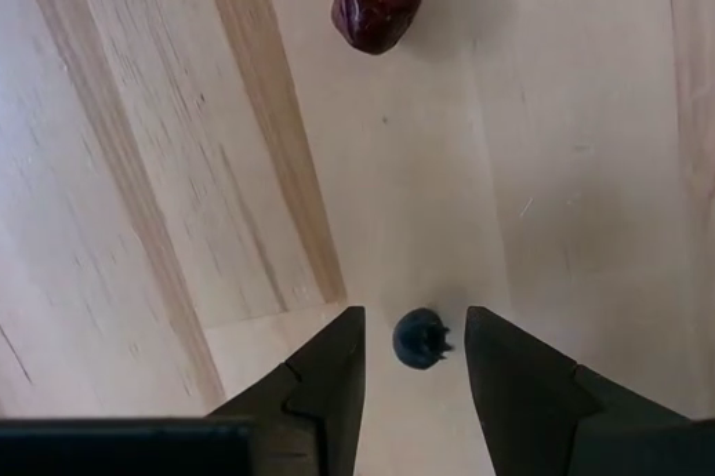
Prompt: Toward the dark red fruit seen at (376, 21) in the image: is the small dark berry moved up or down?
Response: up

Prompt: Looking at this image, is the small dark berry narrow enough for a gripper whose fingers open to 30 mm? Return a boolean.
Response: true

